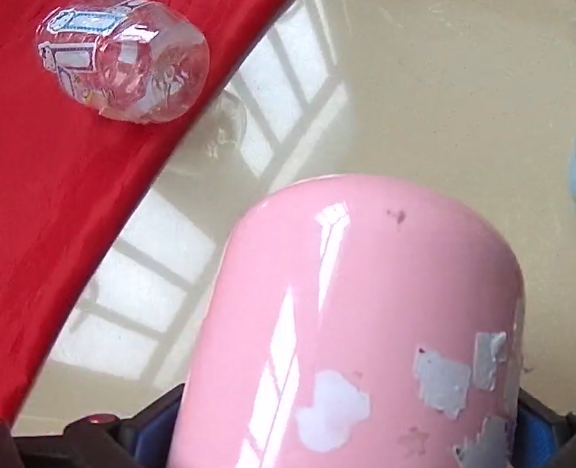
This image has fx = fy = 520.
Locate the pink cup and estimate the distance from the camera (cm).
column 356, row 354, 8 centimeters
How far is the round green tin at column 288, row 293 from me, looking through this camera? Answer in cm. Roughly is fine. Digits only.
No round green tin in this image.
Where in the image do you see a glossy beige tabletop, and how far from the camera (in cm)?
column 419, row 89, 26 centimeters
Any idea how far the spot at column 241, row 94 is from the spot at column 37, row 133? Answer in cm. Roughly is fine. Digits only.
14
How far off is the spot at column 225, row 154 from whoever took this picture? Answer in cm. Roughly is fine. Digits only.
28
